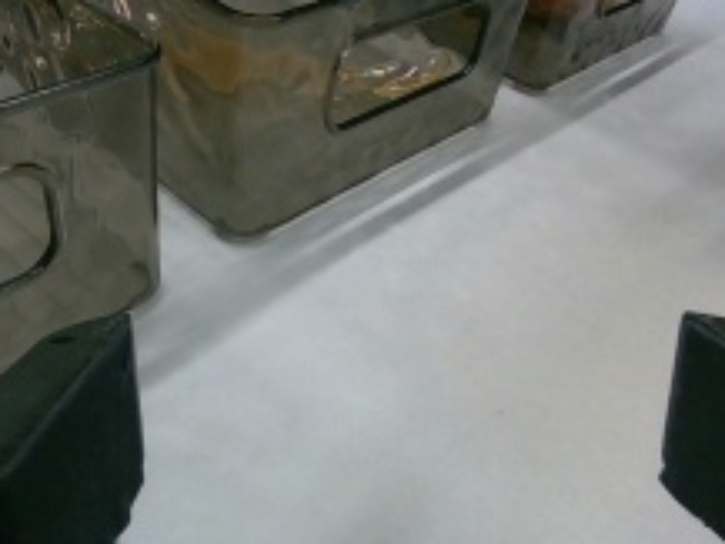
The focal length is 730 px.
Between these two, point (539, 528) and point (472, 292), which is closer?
point (539, 528)

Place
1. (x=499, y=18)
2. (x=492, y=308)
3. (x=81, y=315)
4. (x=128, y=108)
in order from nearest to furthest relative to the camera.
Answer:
(x=128, y=108)
(x=81, y=315)
(x=492, y=308)
(x=499, y=18)

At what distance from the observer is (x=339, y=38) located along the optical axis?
21.1 centimetres

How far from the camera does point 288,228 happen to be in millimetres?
247

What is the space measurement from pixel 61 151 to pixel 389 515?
0.112 metres

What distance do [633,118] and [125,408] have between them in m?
0.314

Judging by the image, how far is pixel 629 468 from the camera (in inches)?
7.66

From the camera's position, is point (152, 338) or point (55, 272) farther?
point (152, 338)

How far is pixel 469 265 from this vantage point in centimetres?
24.9

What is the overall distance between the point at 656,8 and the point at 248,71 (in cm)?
29.6

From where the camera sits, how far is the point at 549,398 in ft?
0.685

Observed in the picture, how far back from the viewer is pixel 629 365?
22.4 cm

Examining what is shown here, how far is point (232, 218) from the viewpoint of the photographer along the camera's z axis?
0.232m

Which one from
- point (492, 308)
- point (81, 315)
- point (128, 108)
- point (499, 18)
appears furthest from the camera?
point (499, 18)

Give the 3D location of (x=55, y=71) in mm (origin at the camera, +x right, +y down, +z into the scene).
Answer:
(-85, -55, 201)

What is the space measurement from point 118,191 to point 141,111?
21 millimetres

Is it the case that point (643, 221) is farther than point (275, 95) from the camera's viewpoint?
Yes

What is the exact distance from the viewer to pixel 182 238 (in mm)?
235

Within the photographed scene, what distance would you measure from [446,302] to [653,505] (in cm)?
8.5

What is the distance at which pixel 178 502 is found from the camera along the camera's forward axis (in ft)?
0.547

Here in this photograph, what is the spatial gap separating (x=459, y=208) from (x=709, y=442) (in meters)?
0.188

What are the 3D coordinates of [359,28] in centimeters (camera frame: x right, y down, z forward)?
(-0.1, -7.1, 21.6)

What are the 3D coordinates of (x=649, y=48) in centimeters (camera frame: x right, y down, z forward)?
(16.0, -12.5, 41.3)
